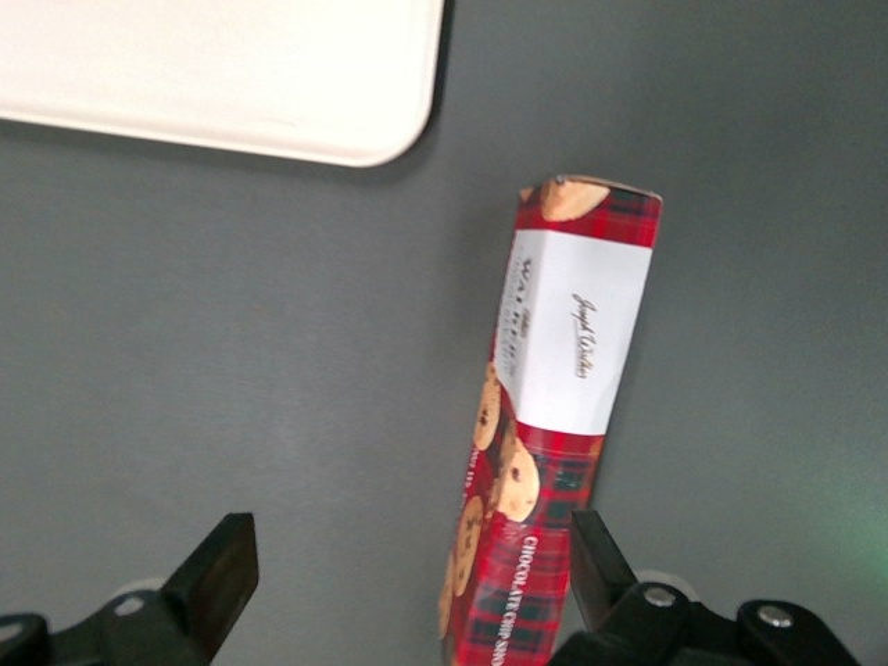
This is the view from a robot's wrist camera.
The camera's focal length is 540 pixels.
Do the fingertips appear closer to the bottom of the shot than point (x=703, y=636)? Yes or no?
No.
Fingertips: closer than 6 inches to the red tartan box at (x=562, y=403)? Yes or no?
Yes.
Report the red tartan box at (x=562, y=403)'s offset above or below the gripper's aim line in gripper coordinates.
Up 0.8 inches.
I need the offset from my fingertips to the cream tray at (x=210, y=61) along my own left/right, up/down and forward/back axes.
Left 4.0 inches; up 6.6 inches; forward 4.9 inches.
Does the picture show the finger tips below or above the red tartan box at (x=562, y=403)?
Below.
